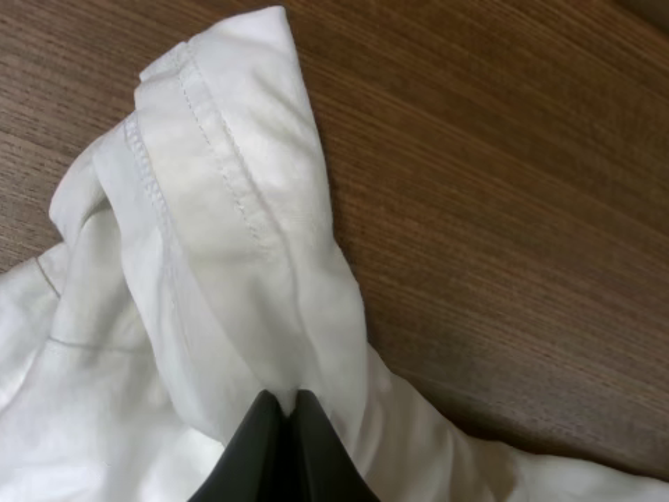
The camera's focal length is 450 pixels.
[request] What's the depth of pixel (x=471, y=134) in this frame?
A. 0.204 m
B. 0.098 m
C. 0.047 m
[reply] A.
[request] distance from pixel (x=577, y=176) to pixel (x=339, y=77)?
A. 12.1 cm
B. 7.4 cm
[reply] A.
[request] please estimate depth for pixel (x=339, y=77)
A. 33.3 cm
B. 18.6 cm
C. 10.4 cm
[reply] B.
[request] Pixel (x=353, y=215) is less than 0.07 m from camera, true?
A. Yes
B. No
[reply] B.
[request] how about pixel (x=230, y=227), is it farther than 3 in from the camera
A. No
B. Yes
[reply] B.
